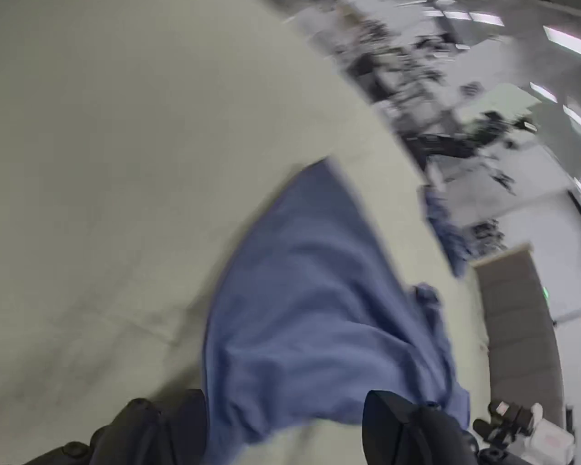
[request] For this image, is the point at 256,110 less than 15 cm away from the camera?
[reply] Nope.
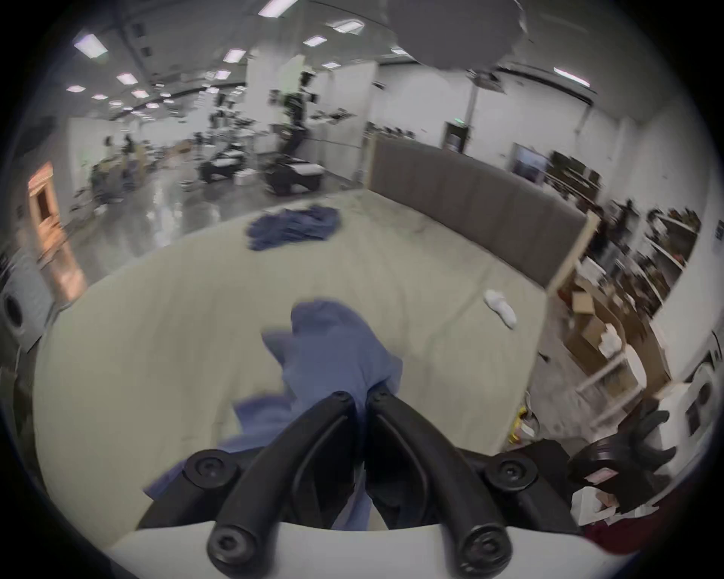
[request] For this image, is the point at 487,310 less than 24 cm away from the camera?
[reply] Nope.
